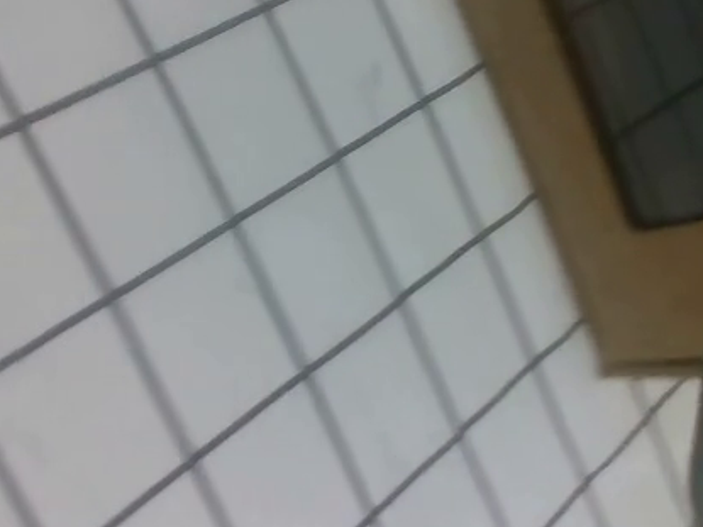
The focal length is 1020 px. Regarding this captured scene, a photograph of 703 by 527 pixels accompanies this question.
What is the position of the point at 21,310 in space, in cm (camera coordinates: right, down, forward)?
(-8.0, 1.1, 25.3)

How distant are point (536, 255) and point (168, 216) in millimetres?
137

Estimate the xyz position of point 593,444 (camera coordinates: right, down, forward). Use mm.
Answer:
(85, 64, 361)

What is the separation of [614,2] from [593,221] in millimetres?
74

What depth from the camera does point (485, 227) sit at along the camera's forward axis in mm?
342

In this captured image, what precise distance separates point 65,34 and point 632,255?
7.41 inches

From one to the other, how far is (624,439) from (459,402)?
0.079 m

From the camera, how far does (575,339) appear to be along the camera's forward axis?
360 millimetres

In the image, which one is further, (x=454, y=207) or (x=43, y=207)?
(x=454, y=207)

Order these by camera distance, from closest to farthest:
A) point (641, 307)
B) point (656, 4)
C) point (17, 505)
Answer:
point (17, 505) → point (656, 4) → point (641, 307)

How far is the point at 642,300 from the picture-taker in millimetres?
340

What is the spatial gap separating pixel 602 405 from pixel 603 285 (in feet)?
0.152

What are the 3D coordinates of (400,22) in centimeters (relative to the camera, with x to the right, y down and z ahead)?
(1.6, -7.8, 33.0)

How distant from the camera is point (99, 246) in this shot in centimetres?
26.6

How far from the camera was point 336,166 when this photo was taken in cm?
31.0

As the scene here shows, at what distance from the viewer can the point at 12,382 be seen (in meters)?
0.250

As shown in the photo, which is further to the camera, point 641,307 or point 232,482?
point 641,307

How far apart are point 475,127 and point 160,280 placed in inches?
4.95

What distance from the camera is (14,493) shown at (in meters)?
0.247

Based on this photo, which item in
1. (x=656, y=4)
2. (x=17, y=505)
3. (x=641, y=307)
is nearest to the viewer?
(x=17, y=505)

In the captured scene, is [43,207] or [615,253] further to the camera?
[615,253]

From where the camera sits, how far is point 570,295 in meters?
0.360

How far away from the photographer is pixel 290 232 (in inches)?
11.76
